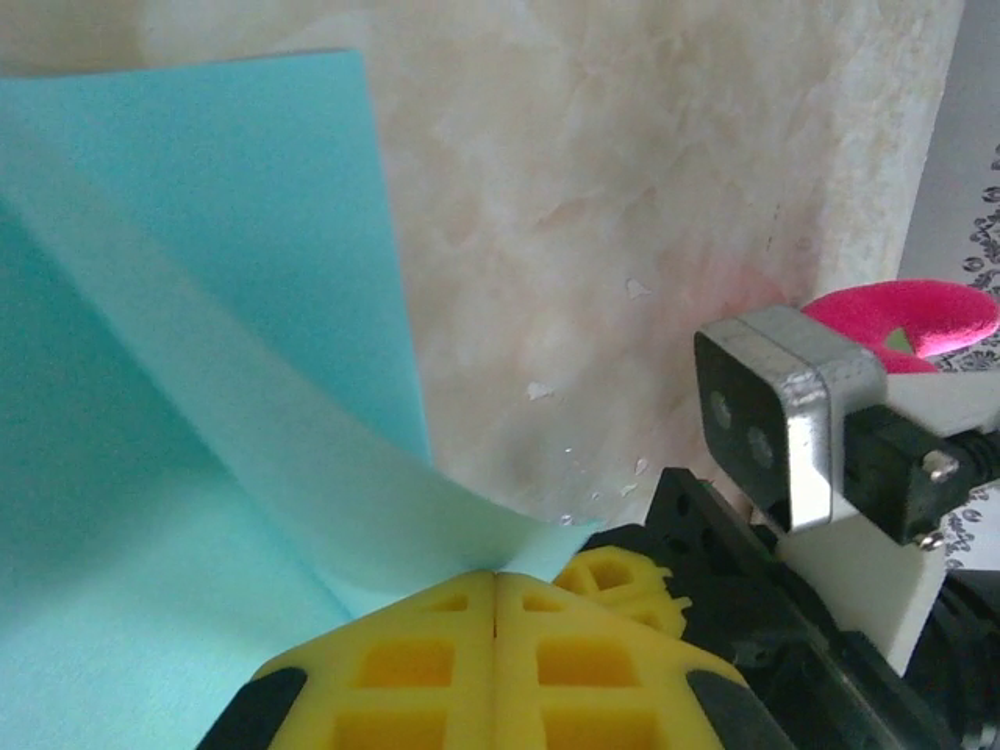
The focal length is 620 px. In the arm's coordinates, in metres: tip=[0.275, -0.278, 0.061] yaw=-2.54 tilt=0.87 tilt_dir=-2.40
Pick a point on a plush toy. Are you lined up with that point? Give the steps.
Plush toy: at (911, 321)
Where the gripper would land if lowered straight down: (356, 522)
Offset right in the image ≈ 0.286 m
Offset up in the image ≈ -0.007 m (measured parallel to the ground, though from here the point appears above the landing spot)
Image right, in the arm's axes = (cos(yaw), sin(yaw)) = (cos(-2.54), sin(-2.54)) = (-0.824, -0.566)
Image up, in the arm's axes = (-sin(yaw), cos(yaw)) = (0.566, -0.824)
Move = offset right · image right + offset up · image up = 0.286 · (-0.824, -0.566) + (-0.007) · (0.566, -0.824) = (-0.240, -0.156) m
Goal = tip + move = (0.275, -0.278) + (-0.240, -0.156) = (0.035, -0.434) m
Length of the move = √((-0.240)² + (-0.156)²) = 0.286 m
Lined up (within 0.02 m)? 0.286 ≥ 0.02, so no
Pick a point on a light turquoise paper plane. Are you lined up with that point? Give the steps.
Light turquoise paper plane: at (221, 492)
Where the gripper would land if lowered straight down: (356, 522)
Offset right in the image ≈ -0.018 m
Offset up in the image ≈ 0.010 m
Image right, in the arm's axes = (cos(yaw), sin(yaw)) = (cos(-2.54), sin(-2.54)) = (-0.824, -0.566)
Image up, in the arm's axes = (-sin(yaw), cos(yaw)) = (0.566, -0.824)
Move = offset right · image right + offset up · image up = -0.018 · (-0.824, -0.566) + 0.010 · (0.566, -0.824) = (0.020, 0.002) m
Goal = tip + move = (0.275, -0.278) + (0.020, 0.002) = (0.295, -0.276) m
Length of the move = √(0.020² + 0.002²) = 0.02010 m
Lined up (within 0.02 m)? 0.02010 ≥ 0.02, so no
